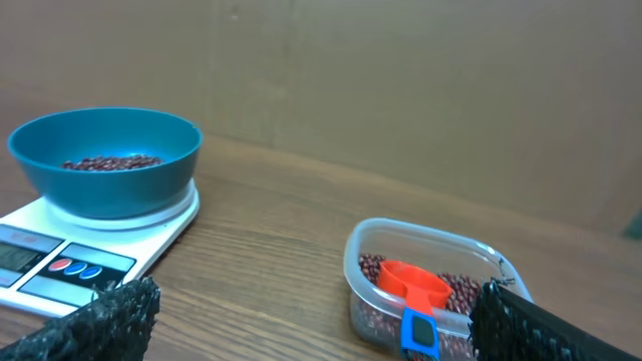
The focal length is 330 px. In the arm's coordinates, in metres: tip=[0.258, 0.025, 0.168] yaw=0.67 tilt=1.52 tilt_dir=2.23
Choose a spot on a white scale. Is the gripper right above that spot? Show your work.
White scale: at (67, 254)
Where the gripper would land: below the image
Gap right in the image ≈ -0.200 m
Gap up in the image ≈ 0.157 m
Image right, in the arm's axes = (cos(yaw), sin(yaw)) = (cos(0.67), sin(0.67)) = (0.784, 0.621)
Image up, in the arm's axes = (-sin(yaw), cos(yaw)) = (-0.621, 0.784)
Move = gap right × image right + gap up × image up = -0.200 × (0.784, 0.621) + 0.157 × (-0.621, 0.784) = (-0.254, -0.001) m
New position = tip + move = (0.258, 0.025) + (-0.254, -0.001) = (0.004, 0.024) m
Distance to move = √((-0.254)² + (-0.001)²) = 0.254 m
Lined up (within 0.02 m)? 0.254 ≥ 0.02, so no
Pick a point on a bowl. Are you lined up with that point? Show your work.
Bowl: at (72, 135)
Where the gripper would land: below the image
Gap right in the image ≈ -0.269 m
Gap up in the image ≈ 0.281 m
Image right, in the arm's axes = (cos(yaw), sin(yaw)) = (cos(0.67), sin(0.67)) = (0.784, 0.621)
Image up, in the arm's axes = (-sin(yaw), cos(yaw)) = (-0.621, 0.784)
Move = gap right × image right + gap up × image up = -0.269 × (0.784, 0.621) + 0.281 × (-0.621, 0.784) = (-0.385, 0.053) m
New position = tip + move = (0.258, 0.025) + (-0.385, 0.053) = (-0.127, 0.078) m
Distance to move = √((-0.385)² + 0.053²) = 0.389 m
Lined up (within 0.02 m)? 0.389 ≥ 0.02, so no
